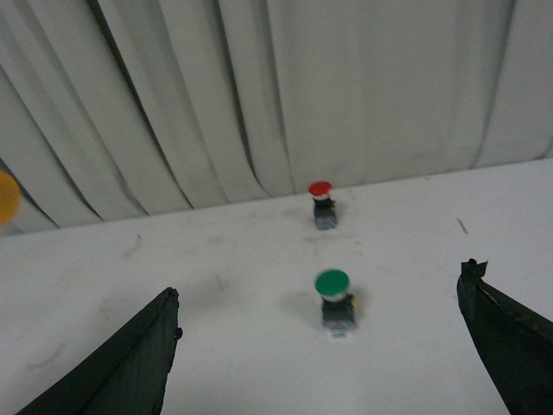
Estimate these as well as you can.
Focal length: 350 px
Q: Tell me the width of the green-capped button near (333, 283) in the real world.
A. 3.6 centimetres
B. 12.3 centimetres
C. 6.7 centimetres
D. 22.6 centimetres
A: A
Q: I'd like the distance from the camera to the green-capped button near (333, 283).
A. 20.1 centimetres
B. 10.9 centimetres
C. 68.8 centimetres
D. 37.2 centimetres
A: D
